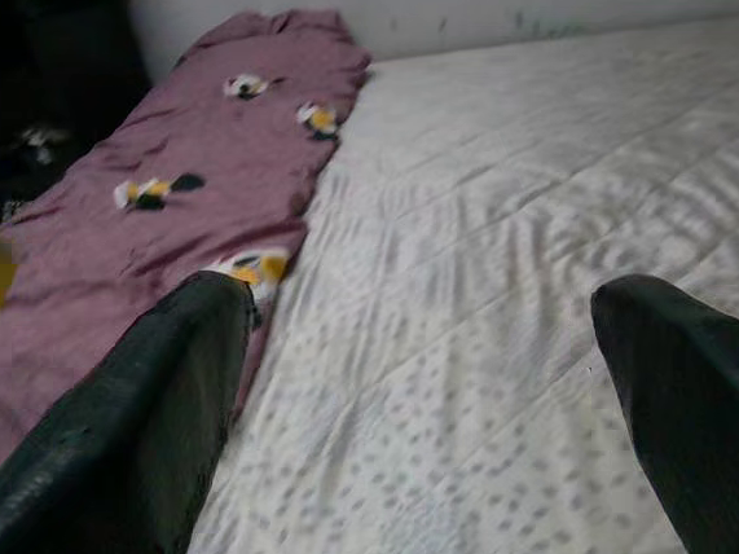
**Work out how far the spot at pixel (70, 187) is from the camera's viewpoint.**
32.9 in

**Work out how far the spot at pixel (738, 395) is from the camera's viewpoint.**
2.5 in

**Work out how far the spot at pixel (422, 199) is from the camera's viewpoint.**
25.7 in

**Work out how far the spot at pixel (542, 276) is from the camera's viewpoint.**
19.0 in

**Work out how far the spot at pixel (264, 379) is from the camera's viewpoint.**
17.0 in

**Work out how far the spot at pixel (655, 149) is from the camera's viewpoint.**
26.1 in

